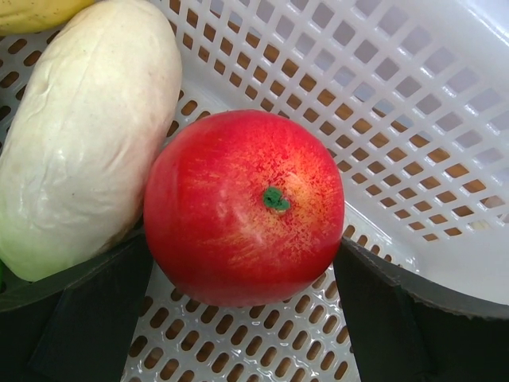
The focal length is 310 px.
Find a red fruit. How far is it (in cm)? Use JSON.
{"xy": [244, 211], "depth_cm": 9.2}
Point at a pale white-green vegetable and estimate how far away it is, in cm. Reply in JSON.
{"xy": [94, 117], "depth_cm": 10.8}
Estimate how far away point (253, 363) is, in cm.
15.6
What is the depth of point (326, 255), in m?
0.107
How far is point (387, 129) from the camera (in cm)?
13.5
